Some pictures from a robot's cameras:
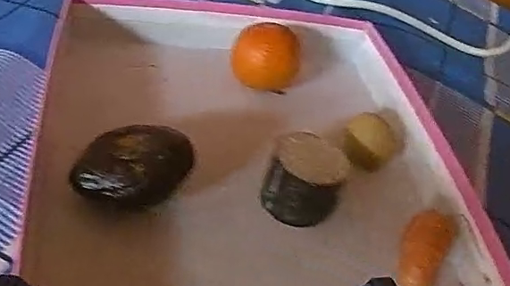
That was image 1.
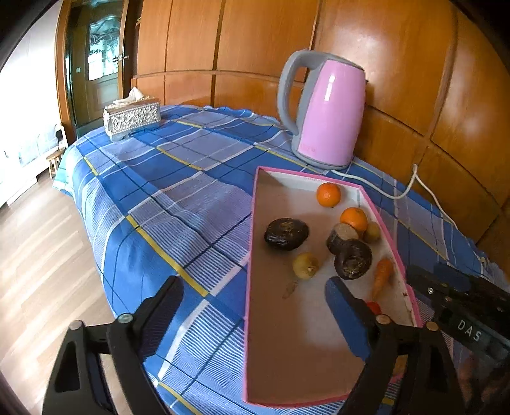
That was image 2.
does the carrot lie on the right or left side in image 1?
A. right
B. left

A.

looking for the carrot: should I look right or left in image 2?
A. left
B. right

B.

